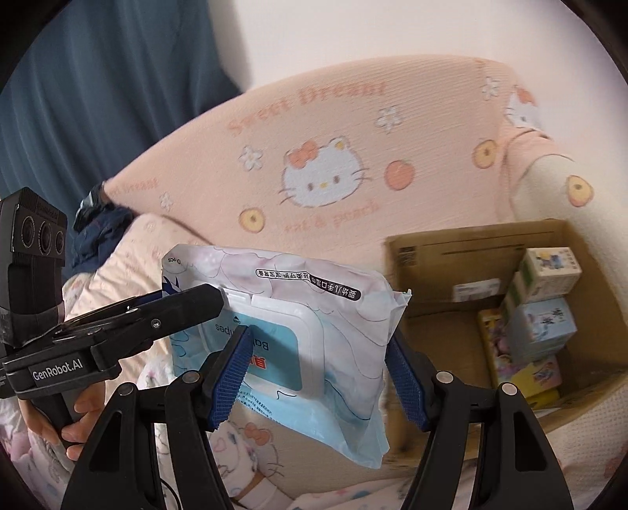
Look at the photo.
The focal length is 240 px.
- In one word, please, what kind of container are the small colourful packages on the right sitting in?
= Box
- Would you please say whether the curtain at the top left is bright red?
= No, it is blue.
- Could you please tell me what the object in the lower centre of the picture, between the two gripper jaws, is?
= It is a soft plastic pack that looks like wet wipes.
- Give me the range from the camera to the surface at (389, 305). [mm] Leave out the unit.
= 92
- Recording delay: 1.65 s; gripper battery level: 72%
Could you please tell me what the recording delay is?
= The recording delay is 1.65 s.
